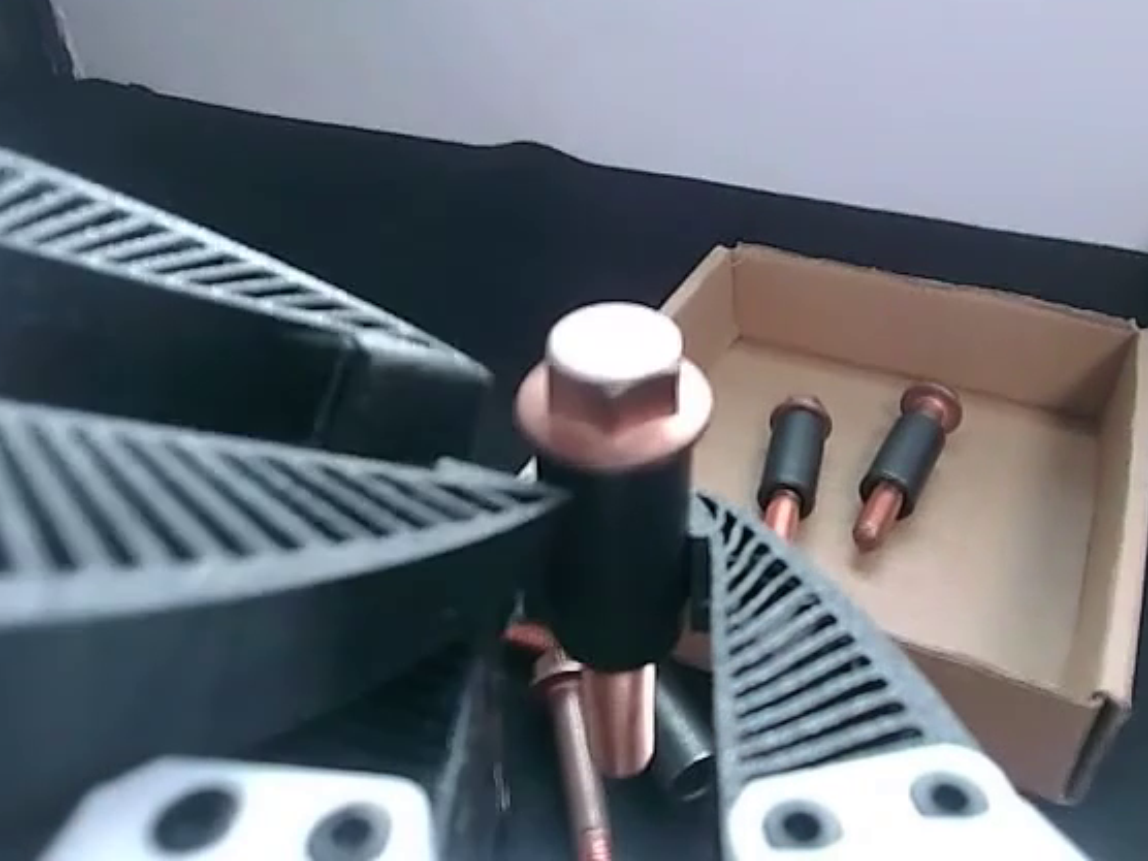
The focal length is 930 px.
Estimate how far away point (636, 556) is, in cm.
11.1
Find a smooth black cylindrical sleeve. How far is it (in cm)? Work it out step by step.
Position in the image: (913, 447)
Endpoints: (880, 450), (930, 474)
Apparent size = sqrt((930 - 880)^2 + (474 - 450)^2) = 55 px
True size ≈ 1.6 cm
Distance from the camera = focal length * true size / apparent size = 930 * 1.6 / 55 = 27.1 cm
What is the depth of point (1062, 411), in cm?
32.7
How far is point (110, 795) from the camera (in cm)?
7.0
